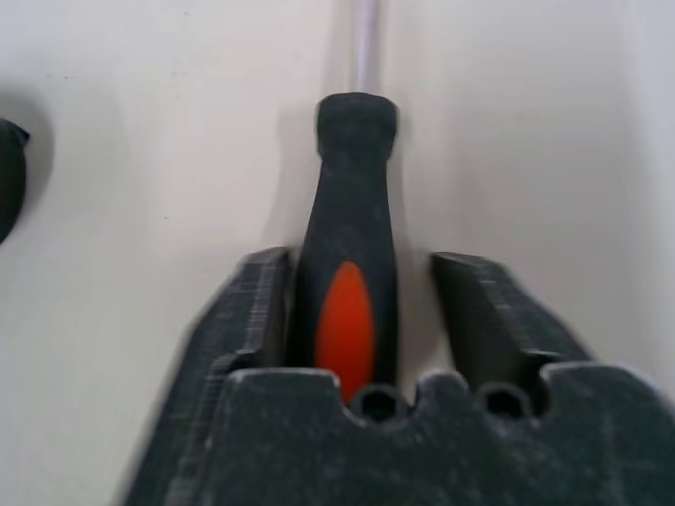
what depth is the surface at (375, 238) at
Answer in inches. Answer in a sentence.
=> Looking through the camera, the surface at (375, 238) is about 4.0 inches away.
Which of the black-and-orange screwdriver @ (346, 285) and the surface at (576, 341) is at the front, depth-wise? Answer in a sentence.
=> The black-and-orange screwdriver @ (346, 285) and the surface at (576, 341) differ in depth, and the closer of them is the surface at (576, 341).
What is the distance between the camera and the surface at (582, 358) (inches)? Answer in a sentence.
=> The surface at (582, 358) appears at a camera distance of 2.5 inches.
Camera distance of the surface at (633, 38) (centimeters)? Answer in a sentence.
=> Relative to the camera, the surface at (633, 38) sits at a depth of 12.4 centimeters.
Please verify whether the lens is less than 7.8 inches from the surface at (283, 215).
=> yes
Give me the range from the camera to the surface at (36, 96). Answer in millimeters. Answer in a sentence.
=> The z-distance from the camera to the surface at (36, 96) is 122 millimeters.
